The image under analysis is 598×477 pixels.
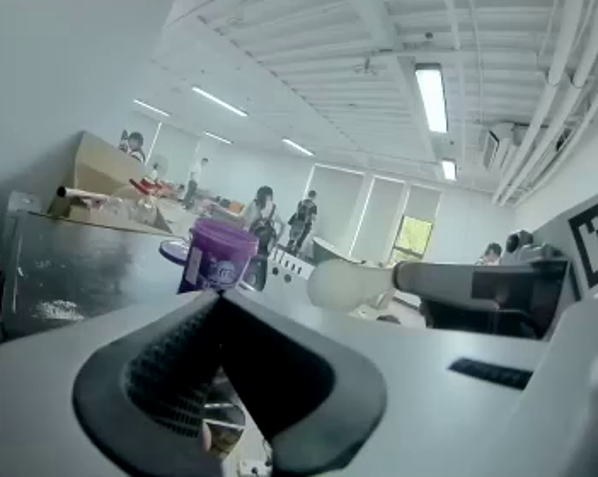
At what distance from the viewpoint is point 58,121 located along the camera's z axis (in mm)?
945

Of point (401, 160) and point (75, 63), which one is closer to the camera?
point (75, 63)

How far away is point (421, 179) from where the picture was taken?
17.518 feet

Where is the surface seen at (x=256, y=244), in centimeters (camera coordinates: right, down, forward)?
(-10.0, 1.6, 62.4)

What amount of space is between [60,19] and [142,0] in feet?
1.87

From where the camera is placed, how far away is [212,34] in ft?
6.67

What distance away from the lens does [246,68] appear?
2632 millimetres

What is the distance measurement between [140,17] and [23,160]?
1.21 metres

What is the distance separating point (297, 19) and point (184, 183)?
146.52 inches

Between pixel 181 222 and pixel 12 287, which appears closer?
pixel 12 287

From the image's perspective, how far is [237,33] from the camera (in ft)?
6.83

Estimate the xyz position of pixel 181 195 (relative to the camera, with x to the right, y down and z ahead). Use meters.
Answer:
(-2.289, -0.798, 4.669)

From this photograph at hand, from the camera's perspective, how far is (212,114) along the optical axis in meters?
4.20

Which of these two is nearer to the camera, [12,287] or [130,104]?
[12,287]

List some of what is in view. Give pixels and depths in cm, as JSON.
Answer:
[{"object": "scoop", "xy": [351, 283], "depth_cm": 22.8}]

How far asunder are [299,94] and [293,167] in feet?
5.87

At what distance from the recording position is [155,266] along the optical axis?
61.3 centimetres

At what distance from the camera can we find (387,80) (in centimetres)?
253.8
